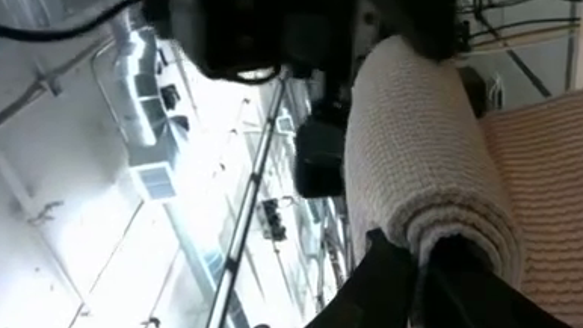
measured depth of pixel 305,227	5463 millimetres
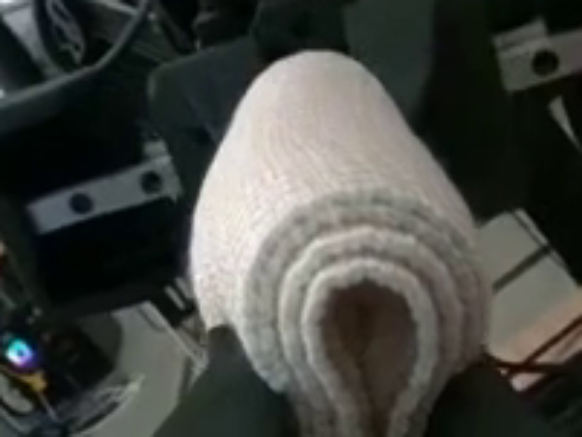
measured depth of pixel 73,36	535 millimetres
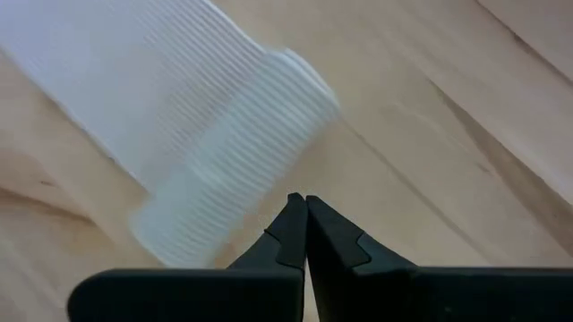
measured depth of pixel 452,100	150 millimetres
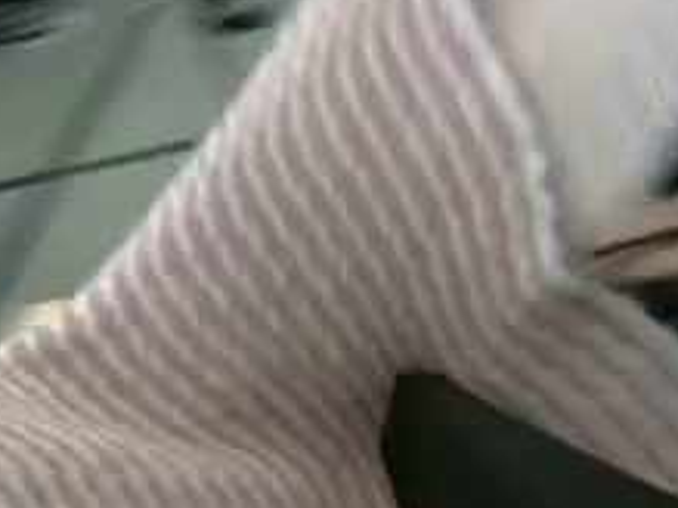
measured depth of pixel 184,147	2799 millimetres
